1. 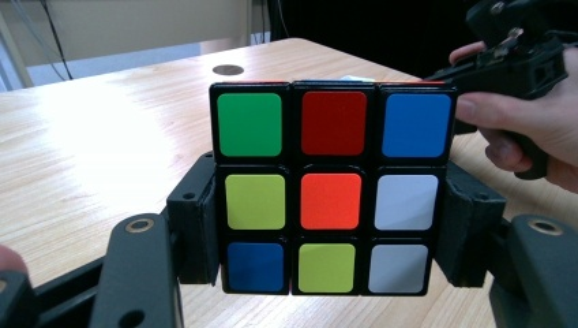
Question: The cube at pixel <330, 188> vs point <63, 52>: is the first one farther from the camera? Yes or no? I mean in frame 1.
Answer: no

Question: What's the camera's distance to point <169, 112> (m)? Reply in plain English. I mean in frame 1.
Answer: The camera is 0.347 metres from point <169, 112>.

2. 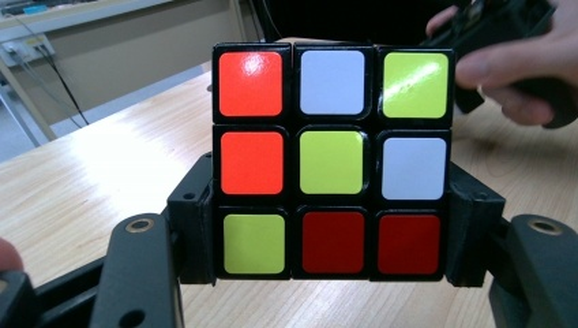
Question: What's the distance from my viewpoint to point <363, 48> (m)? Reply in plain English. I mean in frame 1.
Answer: I'd say 1.149 metres.

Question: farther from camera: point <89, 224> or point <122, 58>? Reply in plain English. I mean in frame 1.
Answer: That's point <122, 58>.

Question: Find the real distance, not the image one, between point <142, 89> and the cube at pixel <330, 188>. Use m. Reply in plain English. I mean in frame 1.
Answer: Around 0.389 metres.

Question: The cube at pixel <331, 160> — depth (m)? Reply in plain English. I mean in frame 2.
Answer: The depth is 0.077 metres.

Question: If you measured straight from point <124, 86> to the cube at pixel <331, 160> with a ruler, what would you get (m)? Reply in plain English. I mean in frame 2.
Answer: About 1.689 metres, straight-line.

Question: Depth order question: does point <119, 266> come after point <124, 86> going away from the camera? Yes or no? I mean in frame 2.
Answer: no

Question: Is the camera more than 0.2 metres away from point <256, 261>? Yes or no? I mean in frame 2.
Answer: no

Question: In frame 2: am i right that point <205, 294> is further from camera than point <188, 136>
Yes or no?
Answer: no

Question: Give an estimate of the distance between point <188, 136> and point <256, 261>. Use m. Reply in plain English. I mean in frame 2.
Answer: They're about 0.304 metres apart.

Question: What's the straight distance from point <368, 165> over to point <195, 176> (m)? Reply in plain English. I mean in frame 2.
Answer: Estimated: 0.049 metres.

